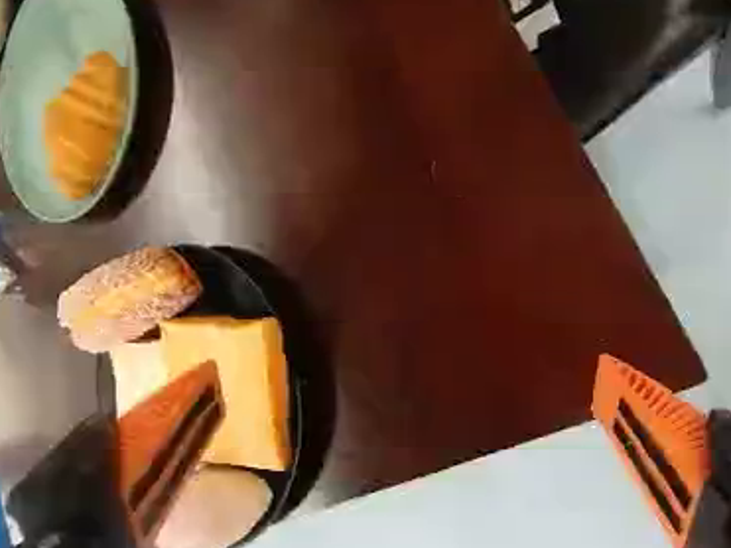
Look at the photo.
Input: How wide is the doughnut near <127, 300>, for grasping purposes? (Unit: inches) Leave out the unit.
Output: 2.5
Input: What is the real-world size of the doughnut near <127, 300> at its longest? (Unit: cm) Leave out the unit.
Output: 11.2
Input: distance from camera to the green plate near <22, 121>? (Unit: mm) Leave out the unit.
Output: 524
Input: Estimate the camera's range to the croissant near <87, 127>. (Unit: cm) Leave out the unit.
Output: 42.7
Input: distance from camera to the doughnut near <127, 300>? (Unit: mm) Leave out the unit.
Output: 358
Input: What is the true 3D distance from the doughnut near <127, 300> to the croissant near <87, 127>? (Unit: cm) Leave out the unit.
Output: 18.6
